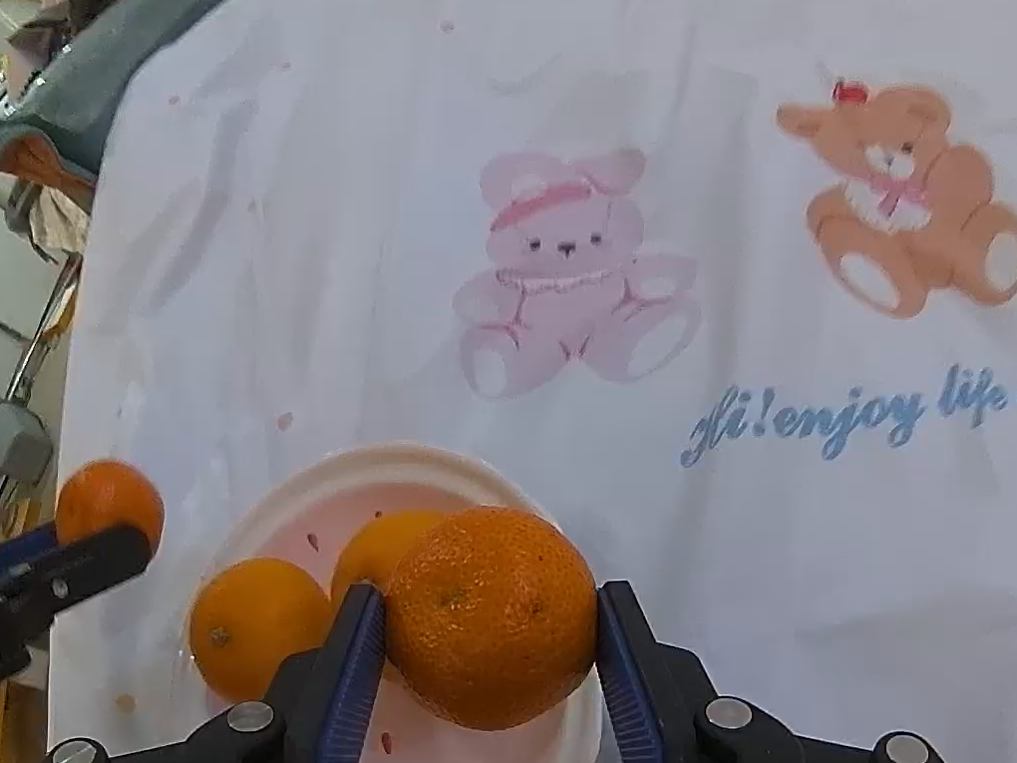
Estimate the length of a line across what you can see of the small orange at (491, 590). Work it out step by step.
True span ≈ 4.4 cm
Edge pixels: (491, 508), (491, 729)
Apparent span = 729 - 508 = 221 px
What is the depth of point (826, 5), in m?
0.254
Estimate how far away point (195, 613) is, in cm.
21.9
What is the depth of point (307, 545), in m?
0.263
